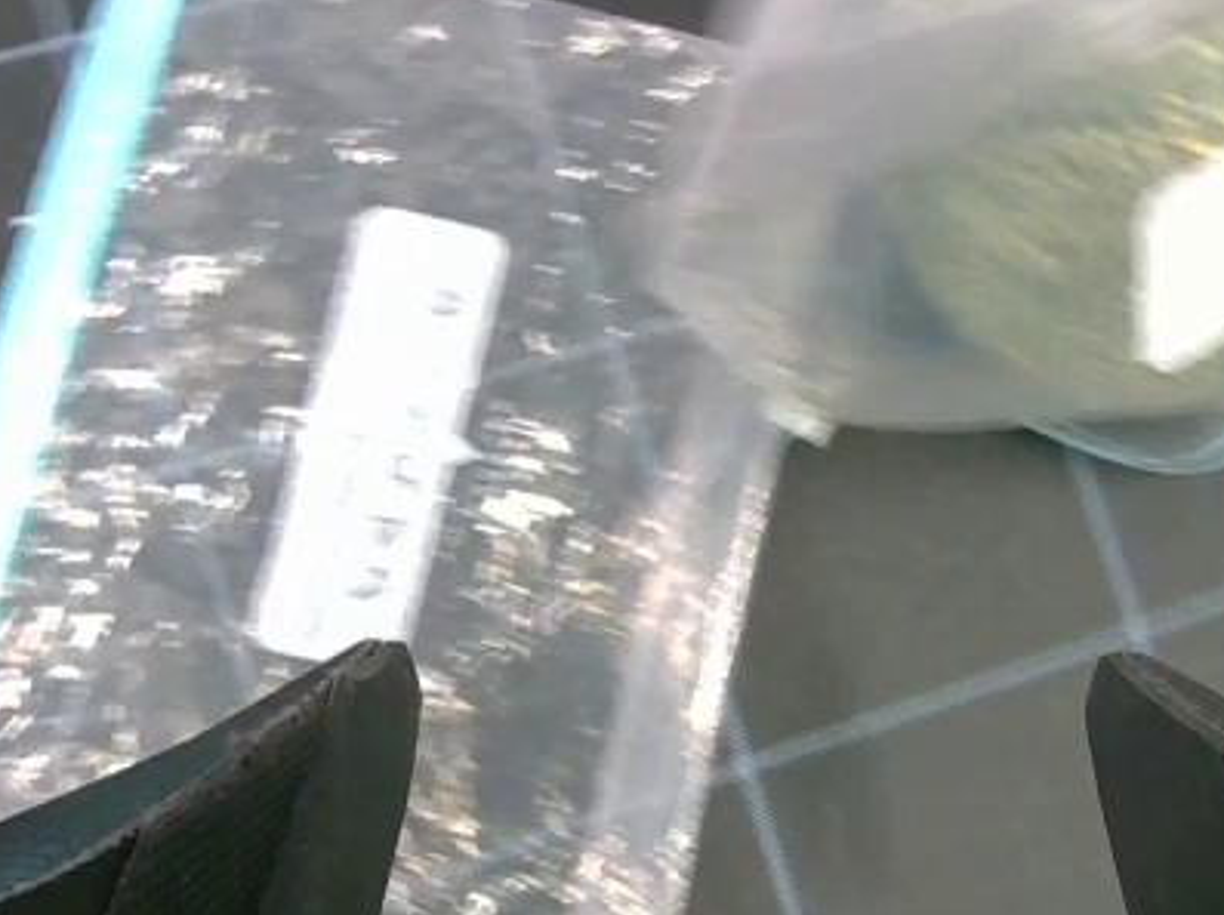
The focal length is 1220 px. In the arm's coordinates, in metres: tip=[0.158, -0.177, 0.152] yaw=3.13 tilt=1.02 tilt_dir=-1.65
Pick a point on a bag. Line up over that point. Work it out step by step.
Bag: pixel (328, 380)
Where the gripper would land: (688, 700)
Error right in the picture ≈ -0.086 m
Error up in the picture ≈ 0.074 m
Picture right, in the arm's axes = (cos(yaw), sin(yaw)) = (cos(3.13), sin(3.13)) = (-1.000, 0.012)
Picture up, in the arm's axes = (-sin(yaw), cos(yaw)) = (-0.012, -1.000)
Move = error right · picture right + error up · picture up = -0.086 · (-1.000, 0.012) + 0.074 · (-0.012, -1.000) = (0.085, -0.075) m
Target = tip + move = (0.158, -0.177) + (0.085, -0.075) = (0.243, -0.252) m
Distance to move = √(0.085² + (-0.075)²) = 0.113 m
Lined up to begin with (within 0.02 m)? 0.113 ≥ 0.02, so no
